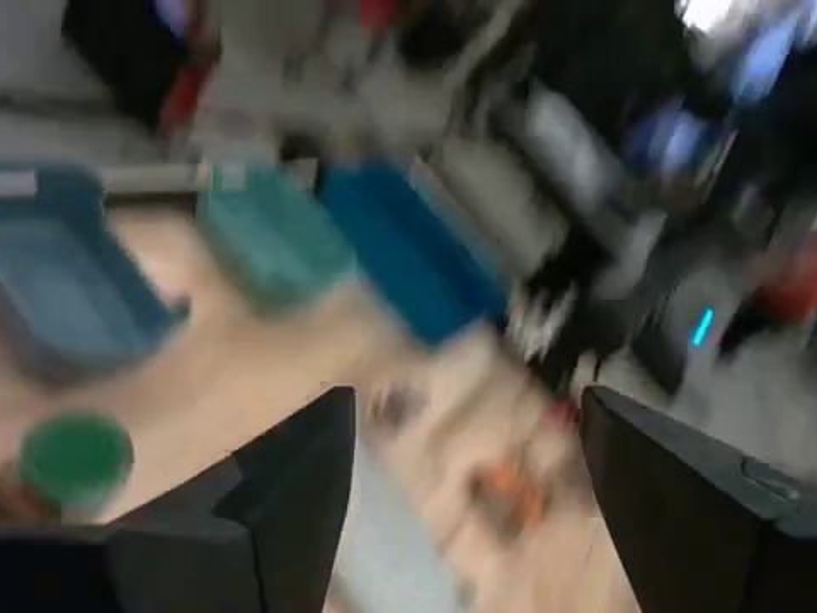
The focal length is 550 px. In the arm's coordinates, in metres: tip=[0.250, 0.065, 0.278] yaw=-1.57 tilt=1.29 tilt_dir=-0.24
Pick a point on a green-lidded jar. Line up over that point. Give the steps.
Green-lidded jar: pixel (77, 460)
Spot straight below the gripper: below the image
Error right in the image ≈ -0.049 m
Error up in the image ≈ 0.063 m
Image right, in the arm's axes = (cos(yaw), sin(yaw)) = (cos(-1.57), sin(-1.57)) = (0.001, -1.000)
Image up, in the arm's axes = (-sin(yaw), cos(yaw)) = (1.000, 0.001)
Move = error right × image right + error up × image up = -0.049 × (0.001, -1.000) + 0.063 × (1.000, 0.001) = (0.063, 0.049) m
Goal = tip + move = (0.250, 0.065) + (0.063, 0.049) = (0.313, 0.114) m
Length of the move = √(0.063² + 0.049²) = 0.080 m
Lined up to begin with (within 0.02 m)? 0.080 ≥ 0.02, so no
